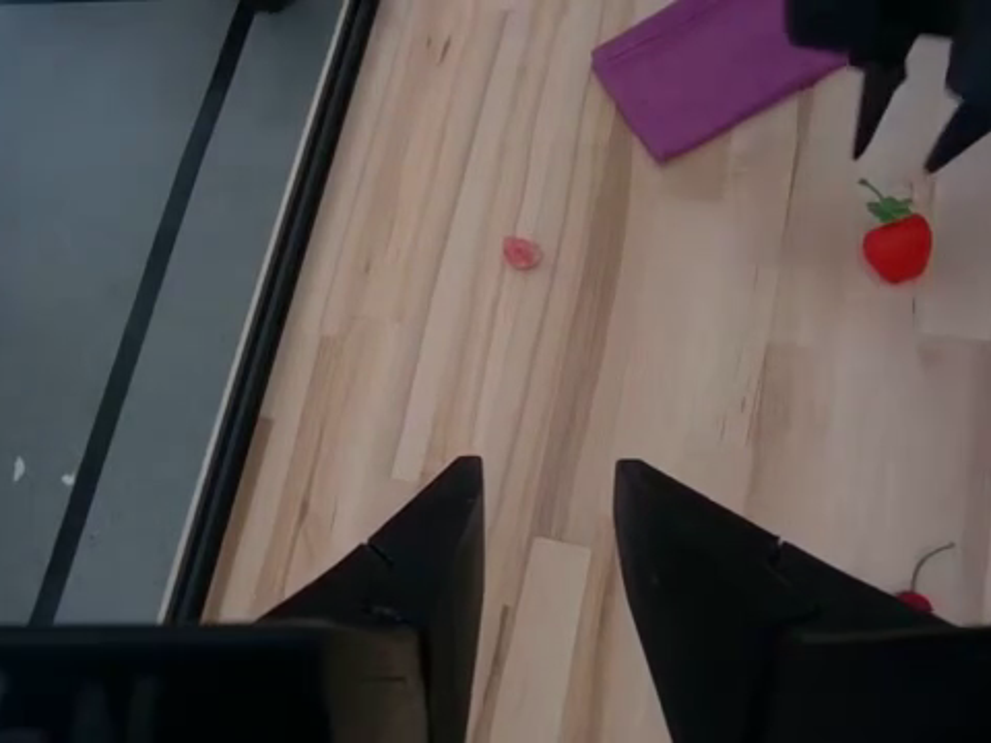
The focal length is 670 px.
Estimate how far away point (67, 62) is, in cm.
204.6
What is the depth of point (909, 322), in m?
0.441
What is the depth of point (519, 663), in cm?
45.5
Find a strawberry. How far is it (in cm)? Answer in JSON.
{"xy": [899, 240], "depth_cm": 42.7}
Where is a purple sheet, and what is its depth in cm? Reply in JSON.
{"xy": [705, 62], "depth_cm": 52.2}
